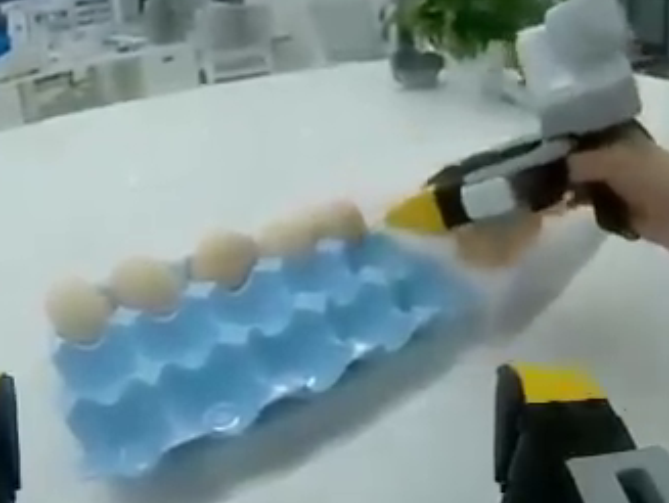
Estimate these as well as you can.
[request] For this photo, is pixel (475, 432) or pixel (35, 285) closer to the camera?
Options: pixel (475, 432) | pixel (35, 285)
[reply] pixel (475, 432)
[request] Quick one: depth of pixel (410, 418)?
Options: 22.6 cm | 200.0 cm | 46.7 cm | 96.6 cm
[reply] 22.6 cm
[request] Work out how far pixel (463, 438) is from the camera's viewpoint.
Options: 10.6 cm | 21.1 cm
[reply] 21.1 cm
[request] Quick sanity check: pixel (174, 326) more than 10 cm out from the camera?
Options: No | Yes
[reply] Yes
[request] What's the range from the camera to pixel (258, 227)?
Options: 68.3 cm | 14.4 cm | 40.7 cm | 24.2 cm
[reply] 40.7 cm
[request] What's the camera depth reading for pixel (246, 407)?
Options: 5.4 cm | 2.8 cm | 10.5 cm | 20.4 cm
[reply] 20.4 cm
